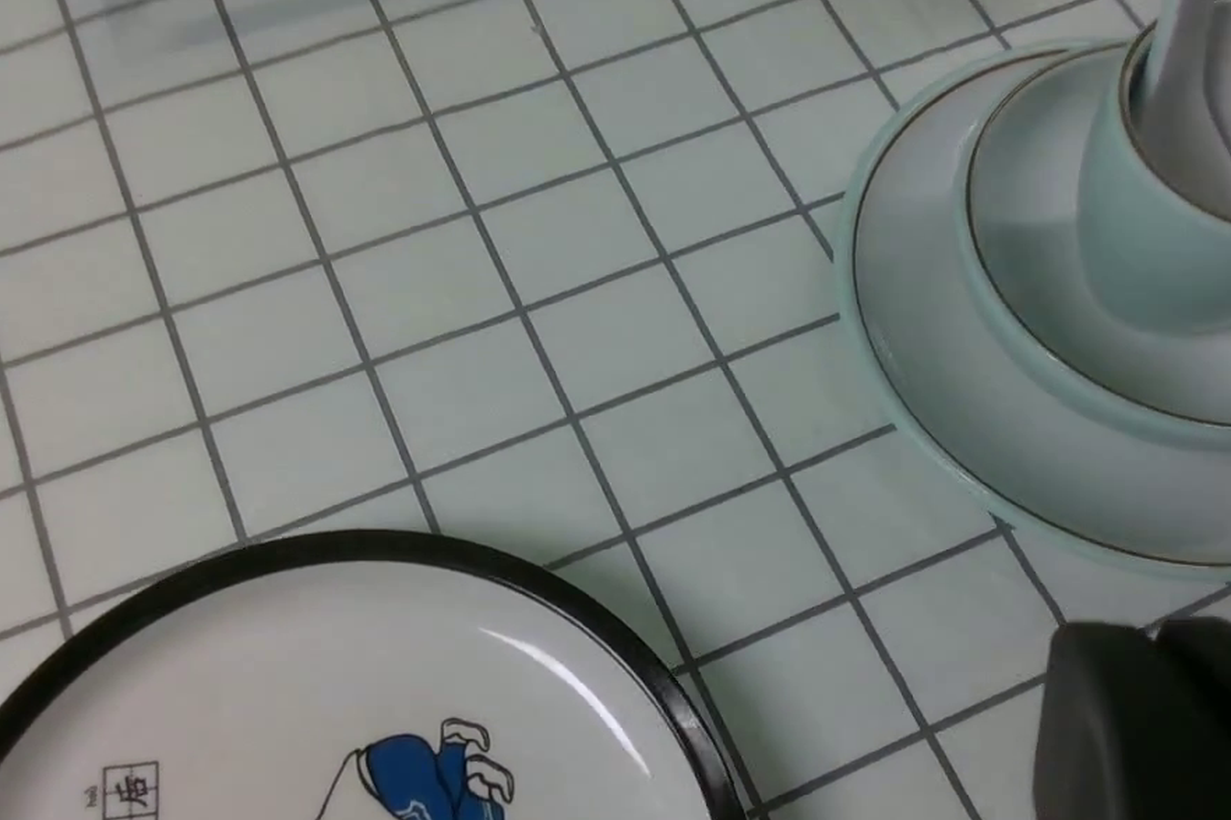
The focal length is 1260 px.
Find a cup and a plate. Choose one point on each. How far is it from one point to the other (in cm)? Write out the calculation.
Cup: at (1192, 272), depth ≈ 31.4 cm
Plate: at (360, 707), depth ≈ 31.0 cm
Offset in the image plane ≈ 23.2 cm
Depth offset = 31.4 − 31.0 = 0.4 cm
Total distance = √(offset in the image plane² + depth offset²) = √(23.2² + 0.4²) = 23.2 cm
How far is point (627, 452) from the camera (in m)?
0.353
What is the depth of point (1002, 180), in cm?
35.8
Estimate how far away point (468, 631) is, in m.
0.315
